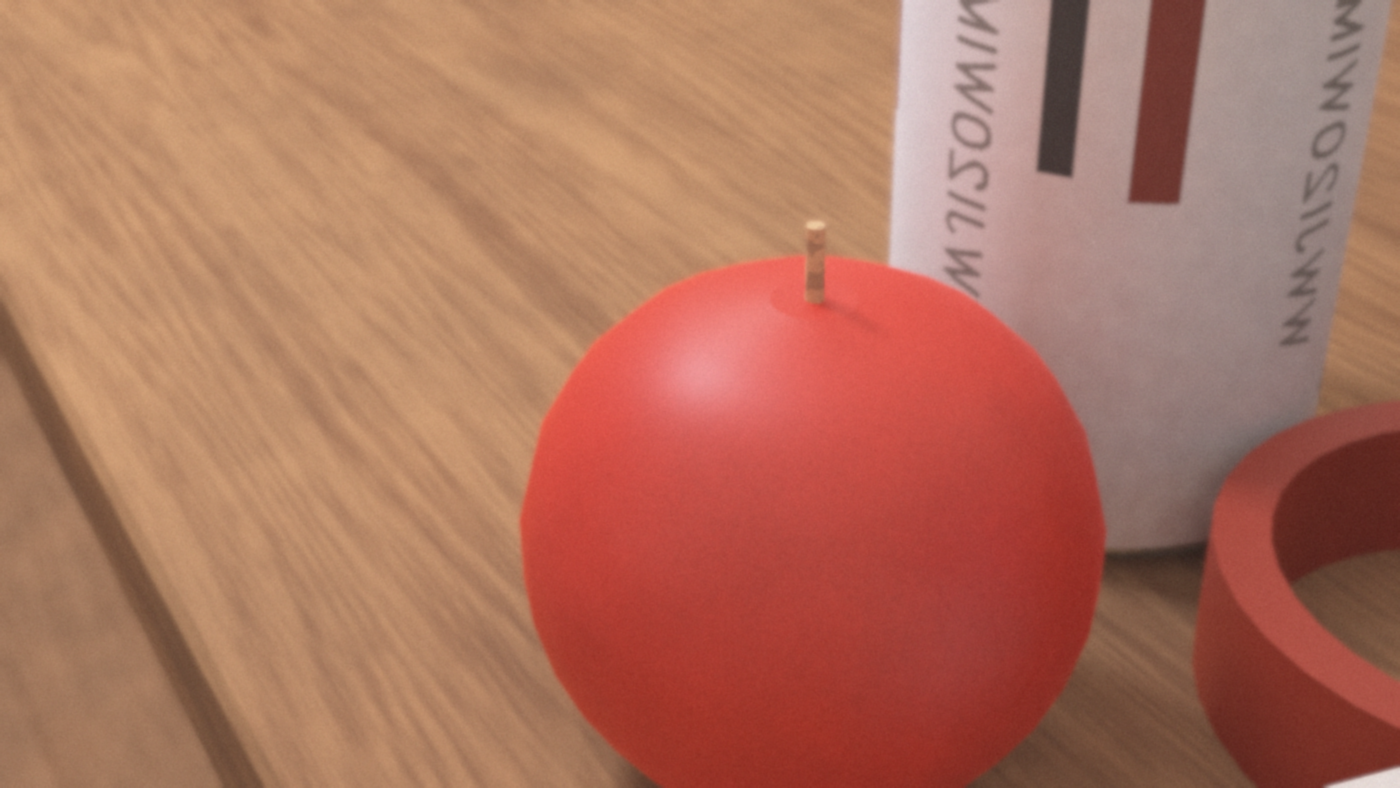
Prompt: Could you estimate how far pixel (829,688) is from the camera?
A) 213 mm
B) 100 mm
Response: A

Prompt: Could you estimate how far pixel (1046,226) is from the camera?
A) 108 mm
B) 273 mm
C) 171 mm
D) 435 mm
Response: B

Prompt: Could you estimate how far pixel (799,444) is from the camera?
A) 57 mm
B) 137 mm
C) 88 mm
D) 213 mm
Response: D

Prompt: Could you estimate how far pixel (1349,208) is from the camera?
A) 499 mm
B) 286 mm
Response: B

Prompt: Could you estimate how far pixel (640,784) is from the camera?
A) 86 mm
B) 149 mm
C) 259 mm
Response: C

Prompt: Could you estimate how far pixel (602,678) is from the camera?
A) 116 mm
B) 226 mm
Response: B

Prompt: What's the 3D distance pixel (799,444) to pixel (640,784)?
A) 33 mm
B) 70 mm
Response: B

